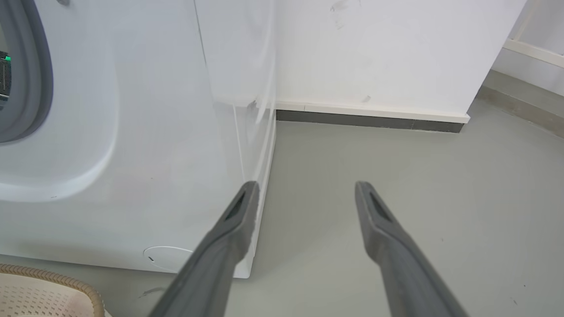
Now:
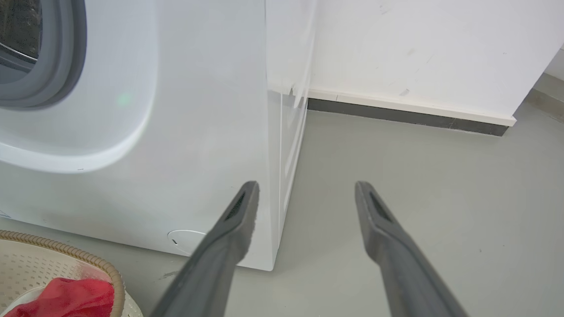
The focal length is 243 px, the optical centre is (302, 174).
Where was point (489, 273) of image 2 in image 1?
[451, 260]
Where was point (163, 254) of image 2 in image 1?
[141, 273]
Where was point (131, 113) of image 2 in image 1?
[98, 141]
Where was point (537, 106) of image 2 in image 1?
[490, 102]
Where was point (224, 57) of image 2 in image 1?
[175, 92]
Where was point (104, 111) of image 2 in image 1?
[72, 142]
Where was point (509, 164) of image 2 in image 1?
[466, 158]
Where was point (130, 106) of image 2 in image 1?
[96, 136]
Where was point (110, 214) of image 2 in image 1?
[85, 238]
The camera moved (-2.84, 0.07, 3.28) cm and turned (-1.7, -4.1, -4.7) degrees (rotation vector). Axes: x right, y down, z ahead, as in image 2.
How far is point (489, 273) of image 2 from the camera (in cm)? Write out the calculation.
Same point in image 1: (451, 260)
Lens distortion: too large to triangulate
Estimated depth ≈ 48.6 cm
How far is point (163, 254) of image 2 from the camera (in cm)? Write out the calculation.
Same point in image 1: (141, 273)
Lens distortion: small
With the camera's turn undone = (141, 273) rotated by (1.7, 4.1, 4.7) degrees = (160, 249)
Disparity in y = 249 - 254 = -5 px, too small to triangulate
Estimated depth ≈ 46.6 cm
